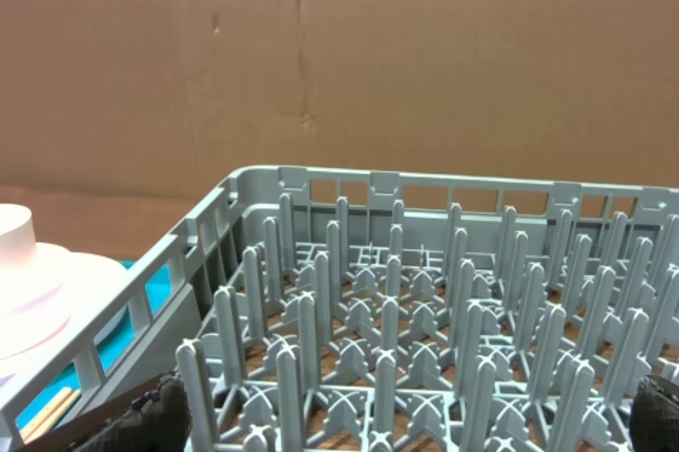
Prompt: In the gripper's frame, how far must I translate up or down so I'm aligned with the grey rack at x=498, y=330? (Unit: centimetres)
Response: The gripper should go 17.2 cm down.

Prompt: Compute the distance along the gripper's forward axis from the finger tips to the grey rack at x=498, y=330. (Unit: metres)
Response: Estimated 0.253 m.

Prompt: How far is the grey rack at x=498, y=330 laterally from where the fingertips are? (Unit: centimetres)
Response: Just about 7.5 cm right.

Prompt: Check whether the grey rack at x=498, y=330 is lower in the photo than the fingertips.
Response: No.

